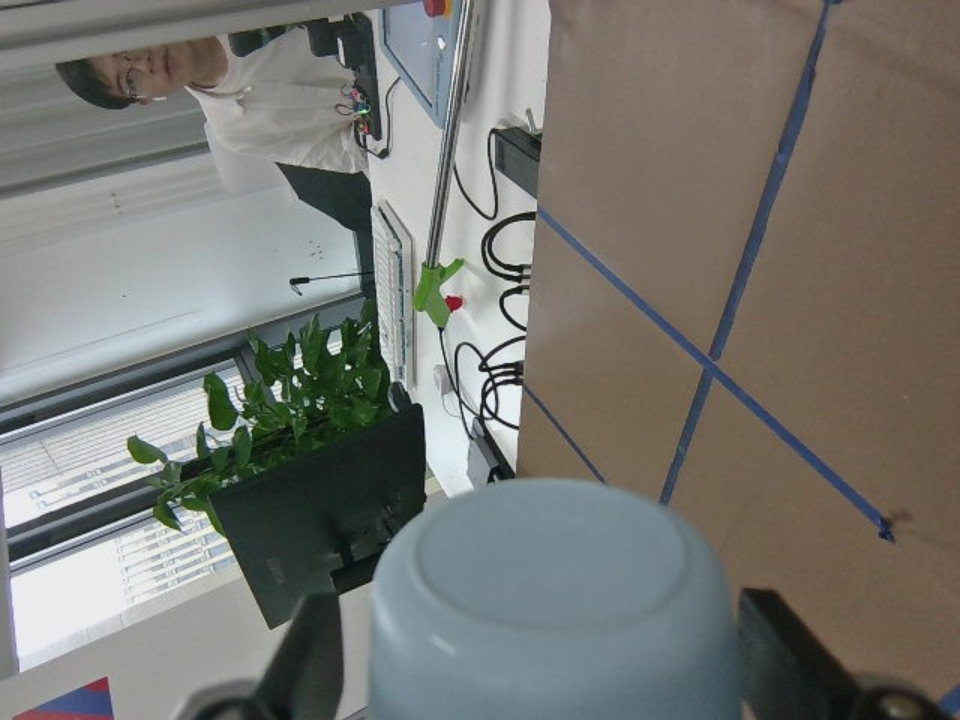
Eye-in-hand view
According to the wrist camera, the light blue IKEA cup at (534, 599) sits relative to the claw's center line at 2.4 centimeters up.
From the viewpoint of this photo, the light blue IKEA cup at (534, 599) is 11.2 centimeters away.
